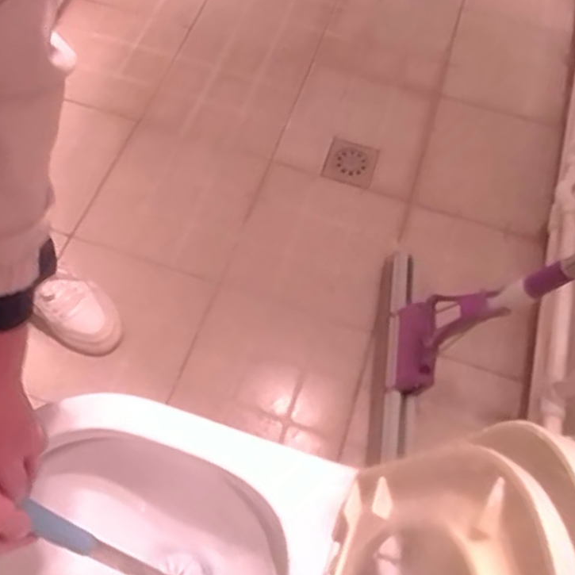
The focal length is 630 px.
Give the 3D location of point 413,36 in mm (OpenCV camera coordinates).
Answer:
(291, -582, 1420)

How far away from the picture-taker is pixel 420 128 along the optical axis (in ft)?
4.47

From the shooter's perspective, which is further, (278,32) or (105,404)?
(278,32)

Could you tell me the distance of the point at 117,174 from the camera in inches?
52.65

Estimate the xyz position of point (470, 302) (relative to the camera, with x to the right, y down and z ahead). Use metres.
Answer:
(0.260, 0.019, 0.907)

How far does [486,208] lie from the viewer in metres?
1.28

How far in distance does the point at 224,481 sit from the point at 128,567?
13.9 cm

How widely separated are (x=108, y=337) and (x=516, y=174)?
2.875ft

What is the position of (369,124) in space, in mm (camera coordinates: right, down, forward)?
(180, -358, 1363)

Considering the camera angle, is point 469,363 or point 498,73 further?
point 498,73

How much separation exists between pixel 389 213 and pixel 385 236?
0.211 feet

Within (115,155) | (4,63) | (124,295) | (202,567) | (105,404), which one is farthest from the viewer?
(115,155)

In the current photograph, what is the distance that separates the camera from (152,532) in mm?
828

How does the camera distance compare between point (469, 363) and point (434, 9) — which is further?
point (434, 9)

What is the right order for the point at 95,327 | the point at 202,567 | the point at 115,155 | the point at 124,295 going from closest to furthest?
the point at 202,567, the point at 95,327, the point at 124,295, the point at 115,155

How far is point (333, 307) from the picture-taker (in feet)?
3.92

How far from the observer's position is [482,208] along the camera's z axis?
1286 mm

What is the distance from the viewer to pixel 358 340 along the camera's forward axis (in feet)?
3.82

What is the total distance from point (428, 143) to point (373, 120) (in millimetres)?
132

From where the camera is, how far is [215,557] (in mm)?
819

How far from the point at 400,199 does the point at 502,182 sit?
0.22 m

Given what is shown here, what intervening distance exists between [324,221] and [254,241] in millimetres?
145

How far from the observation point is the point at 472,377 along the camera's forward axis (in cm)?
111.8
